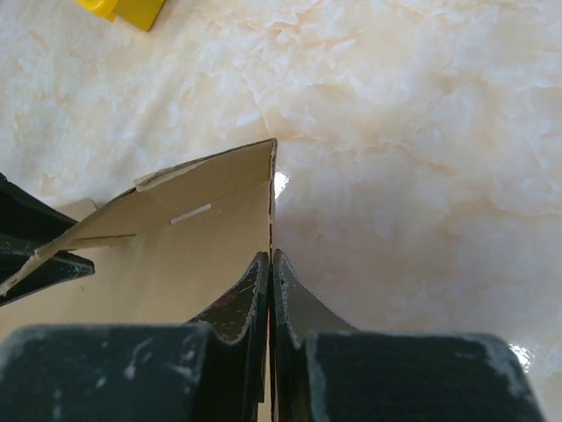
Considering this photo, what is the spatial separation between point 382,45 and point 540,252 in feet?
0.56

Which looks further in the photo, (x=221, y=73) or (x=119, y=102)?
(x=119, y=102)

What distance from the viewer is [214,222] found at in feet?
0.94

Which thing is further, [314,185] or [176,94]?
[176,94]

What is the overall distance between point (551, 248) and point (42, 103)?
56.1 centimetres

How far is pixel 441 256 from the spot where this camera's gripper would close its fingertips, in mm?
125

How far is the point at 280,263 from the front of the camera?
0.416 feet

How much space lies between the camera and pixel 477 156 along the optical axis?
213mm

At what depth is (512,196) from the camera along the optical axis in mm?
202

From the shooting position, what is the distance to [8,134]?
1.586 ft

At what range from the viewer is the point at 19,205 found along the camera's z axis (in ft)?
0.90

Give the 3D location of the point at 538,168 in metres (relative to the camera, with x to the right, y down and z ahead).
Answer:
(0.150, -0.026, 0.198)

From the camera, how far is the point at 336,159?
0.26 m

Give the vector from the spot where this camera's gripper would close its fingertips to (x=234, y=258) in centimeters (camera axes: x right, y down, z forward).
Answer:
(-3.3, 1.5, 12.7)

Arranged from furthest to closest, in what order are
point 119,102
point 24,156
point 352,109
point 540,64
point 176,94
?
1. point 24,156
2. point 119,102
3. point 176,94
4. point 352,109
5. point 540,64

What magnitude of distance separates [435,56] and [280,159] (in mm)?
131

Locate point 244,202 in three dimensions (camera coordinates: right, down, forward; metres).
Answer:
(-0.029, -0.009, 0.274)

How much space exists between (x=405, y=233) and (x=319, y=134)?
9.8 cm

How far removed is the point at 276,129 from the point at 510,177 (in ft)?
0.55

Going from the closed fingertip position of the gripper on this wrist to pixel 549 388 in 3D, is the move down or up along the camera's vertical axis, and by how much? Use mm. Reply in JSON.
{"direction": "down", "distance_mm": 75}

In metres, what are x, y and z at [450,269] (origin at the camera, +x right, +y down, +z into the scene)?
(0.106, 0.035, 0.213)

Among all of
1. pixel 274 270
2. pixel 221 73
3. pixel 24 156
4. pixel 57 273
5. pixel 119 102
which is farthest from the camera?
pixel 24 156

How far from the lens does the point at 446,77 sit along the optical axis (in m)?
0.23

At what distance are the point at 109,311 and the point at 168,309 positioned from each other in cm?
8.1

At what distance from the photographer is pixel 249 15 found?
30.7 centimetres

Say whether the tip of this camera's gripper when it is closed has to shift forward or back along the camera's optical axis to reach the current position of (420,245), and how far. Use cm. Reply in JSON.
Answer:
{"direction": "forward", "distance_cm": 7.4}

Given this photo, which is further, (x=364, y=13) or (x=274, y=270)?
(x=364, y=13)
